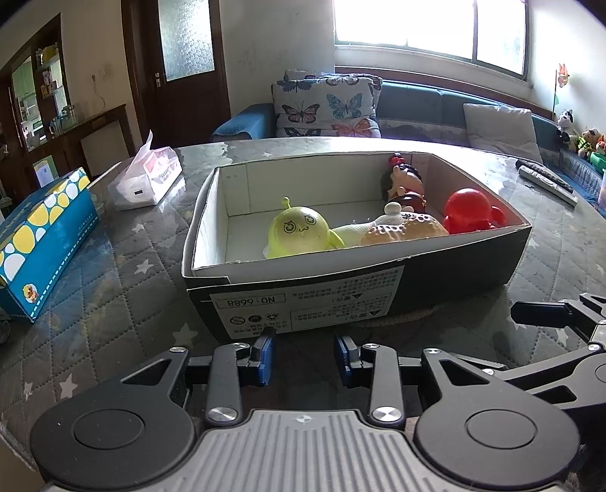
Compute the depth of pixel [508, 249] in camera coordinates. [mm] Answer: 192 mm or so.
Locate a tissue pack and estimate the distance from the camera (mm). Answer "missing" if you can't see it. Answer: [146, 182], 348 mm
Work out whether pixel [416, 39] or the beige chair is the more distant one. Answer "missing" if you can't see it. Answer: missing
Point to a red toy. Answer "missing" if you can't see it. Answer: [470, 210]
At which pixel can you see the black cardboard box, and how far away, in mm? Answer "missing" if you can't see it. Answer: [436, 288], 194 mm
